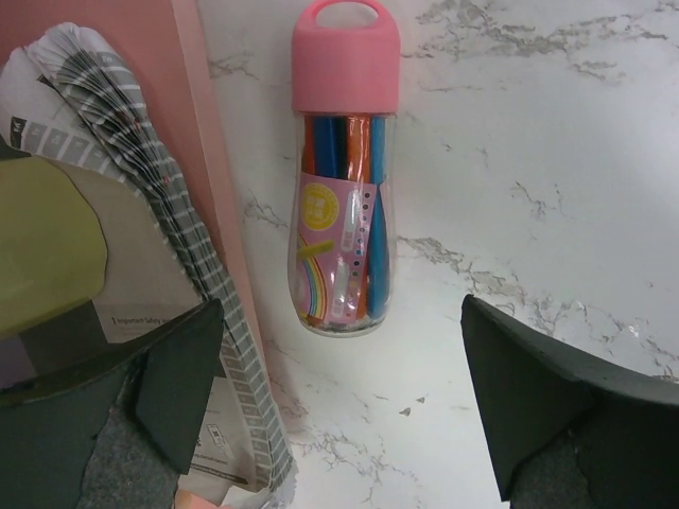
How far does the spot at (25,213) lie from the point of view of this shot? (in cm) 19.1 cm
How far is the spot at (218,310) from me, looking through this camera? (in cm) 14.4 cm
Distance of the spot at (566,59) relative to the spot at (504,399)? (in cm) 12.9 cm
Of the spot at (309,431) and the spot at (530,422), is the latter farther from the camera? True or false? false
